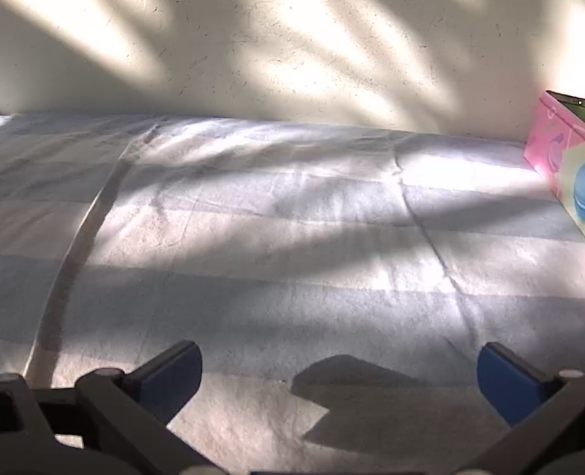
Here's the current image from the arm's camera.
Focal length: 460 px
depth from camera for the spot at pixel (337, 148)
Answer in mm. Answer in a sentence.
Seen from the camera, the spot at pixel (337, 148) lies at a depth of 383 millimeters.
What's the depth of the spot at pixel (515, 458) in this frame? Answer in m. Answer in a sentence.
The camera sees the spot at pixel (515, 458) at a depth of 0.061 meters.
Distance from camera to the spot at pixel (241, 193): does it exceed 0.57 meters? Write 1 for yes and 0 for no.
0
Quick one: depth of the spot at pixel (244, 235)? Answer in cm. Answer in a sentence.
The distance from the camera to the spot at pixel (244, 235) is 26.8 centimeters.
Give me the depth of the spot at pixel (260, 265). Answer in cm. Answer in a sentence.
From the lens, the spot at pixel (260, 265) is about 24.7 centimeters away.
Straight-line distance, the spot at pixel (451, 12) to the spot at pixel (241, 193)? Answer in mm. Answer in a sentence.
The segment joining the spot at pixel (451, 12) and the spot at pixel (241, 193) has a length of 259 millimeters.
